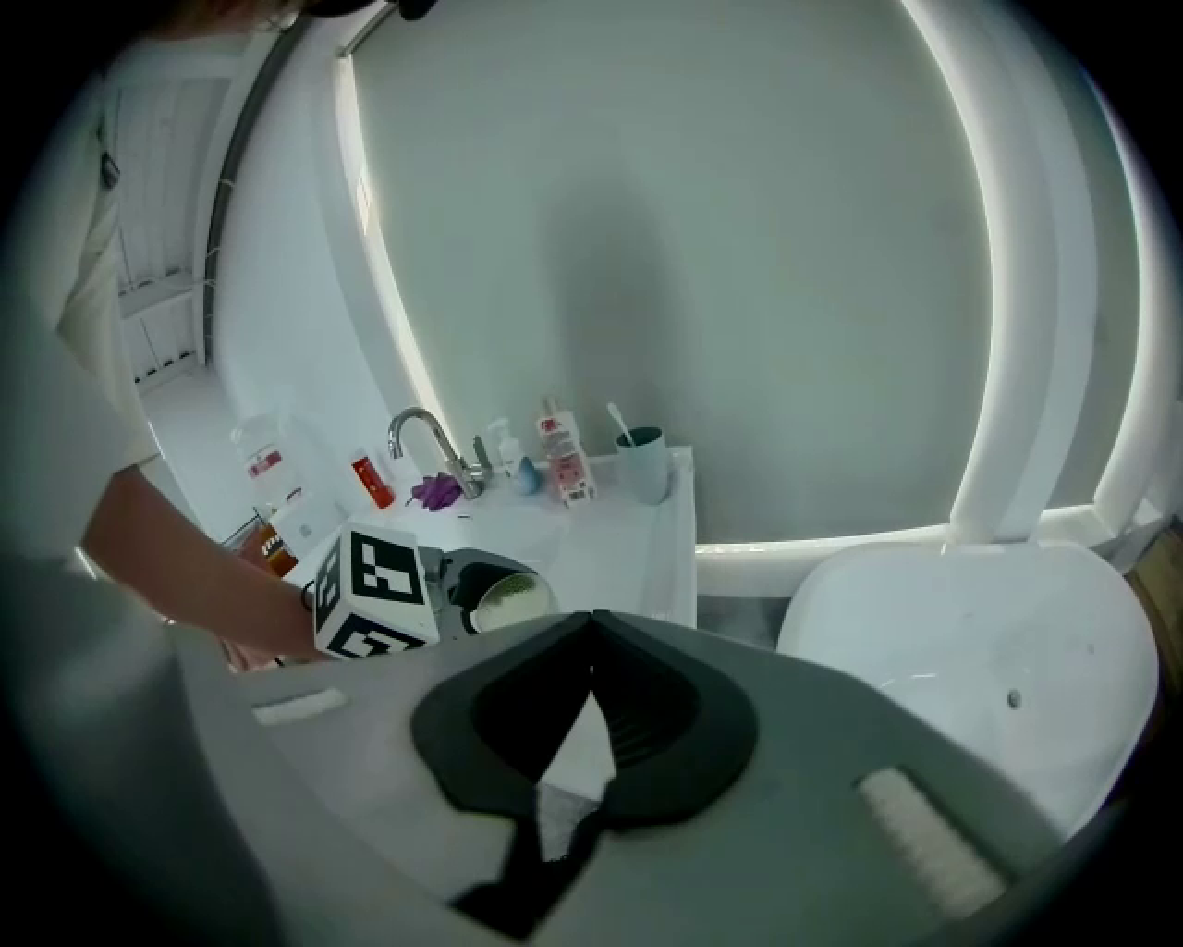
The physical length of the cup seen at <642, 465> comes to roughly 13.3 centimetres.
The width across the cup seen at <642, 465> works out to 8.6 centimetres.
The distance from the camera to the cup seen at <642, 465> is 44.4 centimetres.
